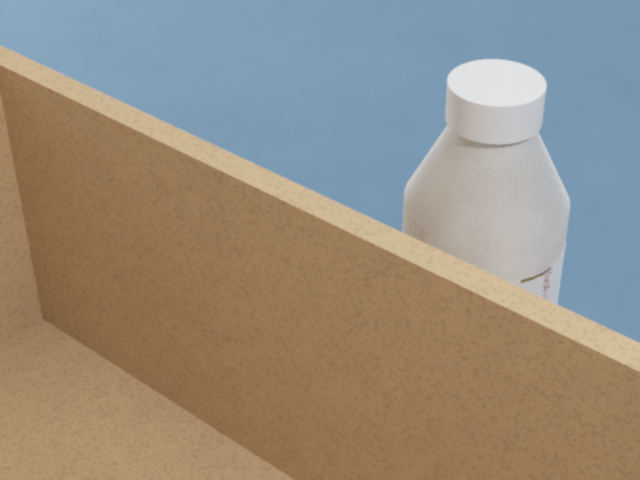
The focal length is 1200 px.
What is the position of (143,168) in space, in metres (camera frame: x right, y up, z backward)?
(-0.058, 0.023, -0.392)

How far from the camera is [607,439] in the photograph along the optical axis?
1.012 feet

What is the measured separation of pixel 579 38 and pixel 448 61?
0.273 ft

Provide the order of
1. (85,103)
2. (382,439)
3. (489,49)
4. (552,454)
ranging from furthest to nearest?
(489,49), (85,103), (382,439), (552,454)

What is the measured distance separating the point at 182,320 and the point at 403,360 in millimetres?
102

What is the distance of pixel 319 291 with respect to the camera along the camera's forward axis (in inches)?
14.17

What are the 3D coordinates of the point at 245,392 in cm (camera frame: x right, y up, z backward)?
(-2.6, -5.3, -41.4)

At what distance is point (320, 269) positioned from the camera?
35.5 cm

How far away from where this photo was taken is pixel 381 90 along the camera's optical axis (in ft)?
2.137

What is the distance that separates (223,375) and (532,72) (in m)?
0.148

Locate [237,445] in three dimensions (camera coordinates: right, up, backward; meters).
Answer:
(-0.030, -0.074, -0.433)

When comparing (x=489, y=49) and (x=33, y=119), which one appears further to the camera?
(x=489, y=49)

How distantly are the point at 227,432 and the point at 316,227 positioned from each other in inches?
4.69

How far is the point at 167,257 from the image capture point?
1.337 feet

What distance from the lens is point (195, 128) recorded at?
62.0 cm

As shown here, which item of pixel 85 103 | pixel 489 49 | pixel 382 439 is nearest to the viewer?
pixel 382 439

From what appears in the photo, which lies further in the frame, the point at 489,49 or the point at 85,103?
the point at 489,49

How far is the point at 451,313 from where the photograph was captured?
32.6 centimetres

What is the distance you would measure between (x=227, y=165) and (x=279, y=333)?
0.057m

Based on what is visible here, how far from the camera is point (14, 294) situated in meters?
0.474

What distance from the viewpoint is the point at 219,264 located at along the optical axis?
0.389 meters

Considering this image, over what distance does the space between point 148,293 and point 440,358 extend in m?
0.131

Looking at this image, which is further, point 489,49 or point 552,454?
point 489,49
